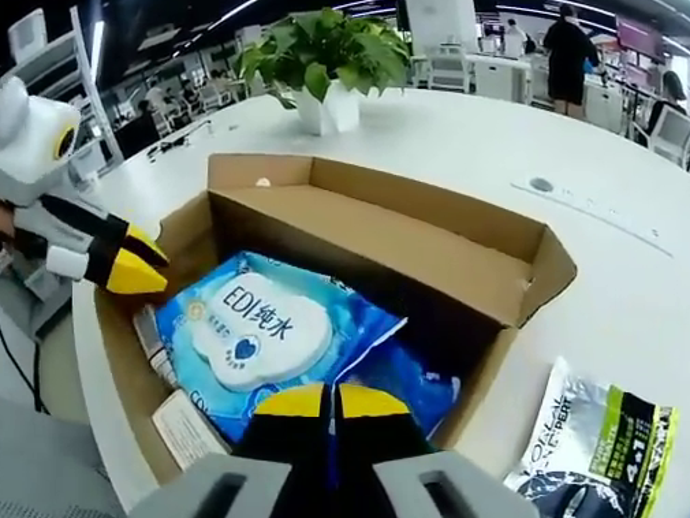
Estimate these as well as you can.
> How far away from the viewer does the slim tube seen at <153, 343> sit in m? Answer in JSON.
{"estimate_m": 0.202}
> Quick one: depth of the potted plant seen at <329, 63> in m? Answer in JSON.
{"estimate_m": 0.462}
> I want the one farther from the camera, the surface at <114, 152> or the small white carton seen at <185, 427>. Answer in JSON.
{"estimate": "surface at <114, 152>"}
